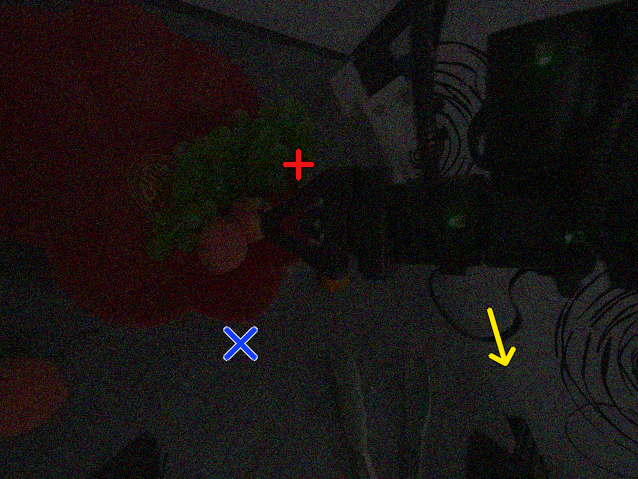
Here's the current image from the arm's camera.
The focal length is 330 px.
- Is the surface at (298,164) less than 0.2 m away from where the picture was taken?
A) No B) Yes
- A) No
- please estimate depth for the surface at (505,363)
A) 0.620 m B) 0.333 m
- A) 0.620 m
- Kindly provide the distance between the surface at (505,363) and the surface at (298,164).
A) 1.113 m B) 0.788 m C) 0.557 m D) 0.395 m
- C) 0.557 m
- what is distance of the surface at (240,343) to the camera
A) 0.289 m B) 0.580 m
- A) 0.289 m
